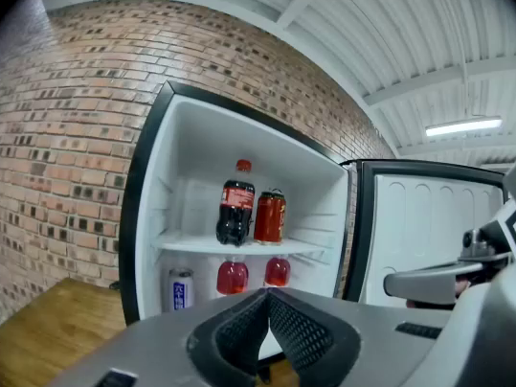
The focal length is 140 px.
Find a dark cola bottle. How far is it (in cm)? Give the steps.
Position in the image: (235, 215)
Edge pixels: (221, 199), (253, 205)
Size in the image = √((253 - 221)² + (205 - 199)²) = 33 px
True size ≈ 5.8 cm
Depth = focal length · true size / size in the image = 140 · 5.8 / 33 = 24.6 cm
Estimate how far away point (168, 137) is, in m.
0.161
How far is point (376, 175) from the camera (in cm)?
26.8
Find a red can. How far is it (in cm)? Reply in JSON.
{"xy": [268, 217], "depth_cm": 31.2}
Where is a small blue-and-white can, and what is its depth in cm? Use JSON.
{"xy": [180, 288], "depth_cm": 23.0}
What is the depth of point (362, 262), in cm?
26.6
